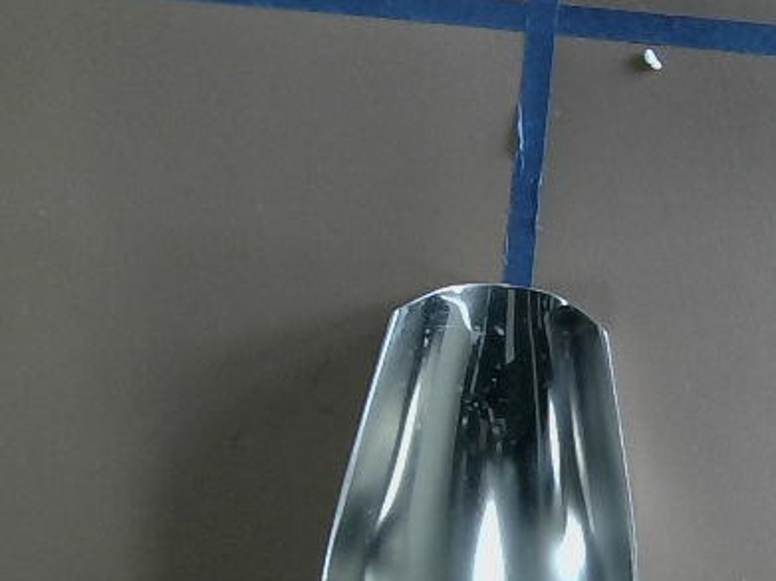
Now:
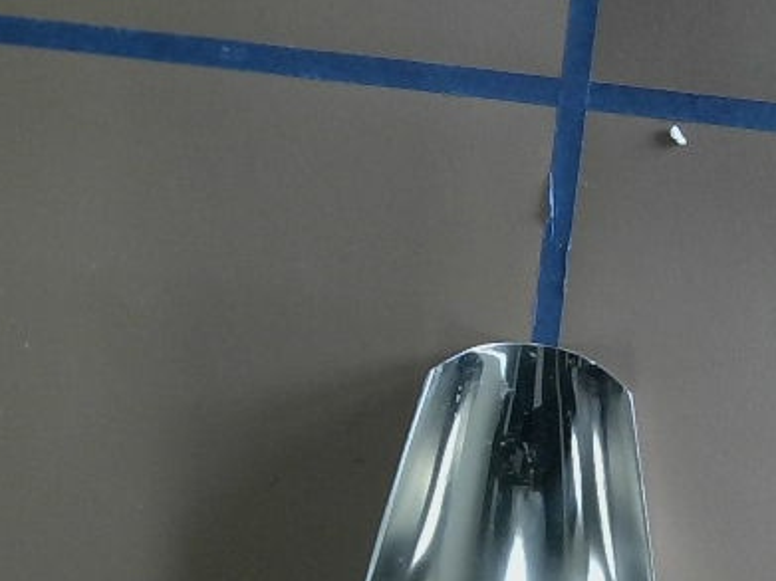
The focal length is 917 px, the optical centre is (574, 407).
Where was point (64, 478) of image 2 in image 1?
[19, 437]
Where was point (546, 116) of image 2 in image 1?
[513, 42]
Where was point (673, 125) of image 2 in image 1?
[648, 49]
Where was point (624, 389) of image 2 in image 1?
[600, 329]
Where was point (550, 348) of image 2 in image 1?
[522, 288]
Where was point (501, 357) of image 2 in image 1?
[469, 300]
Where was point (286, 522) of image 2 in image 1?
[252, 477]
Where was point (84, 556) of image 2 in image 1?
[42, 517]
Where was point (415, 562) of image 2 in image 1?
[384, 514]
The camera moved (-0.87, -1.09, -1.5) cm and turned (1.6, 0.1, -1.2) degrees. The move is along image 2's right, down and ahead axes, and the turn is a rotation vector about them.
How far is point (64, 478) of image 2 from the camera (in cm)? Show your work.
In image 1: (19, 437)
Lens distortion: small
Corrected for the turn = (19, 437) rotated by (-1.6, -0.1, 1.2) degrees = (15, 451)
Shift in x = 15 - 64 = -49 px
Pixels from centre = 15 - 574 = -559 px
Depth = (focal length * move right - pixels from centre * move ahead) / shift = (917 * (-0.87) - (-559) * (-1.5)) / (-49) = (-797.79 - 838.5) / (-49) = -1636.29 / (-49) = 33.4 cm
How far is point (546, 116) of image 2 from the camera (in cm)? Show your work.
In image 1: (513, 42)
Lens distortion: small
Corrected for the turn = (513, 42) rotated by (-1.6, -0.1, 1.2) degrees = (519, 70)
Shift in y = 70 - 116 = -46 px
Pixels from centre = 70 - 407 = -337 px
Depth = (focal length * move down - pixels from centre * move ahead) / shift = (917 * (-1.09) - (-337) * (-1.5)) / (-46) = (-999.53 - 505.5) / (-46) = -1505.03 / (-46) = 32.7 cm
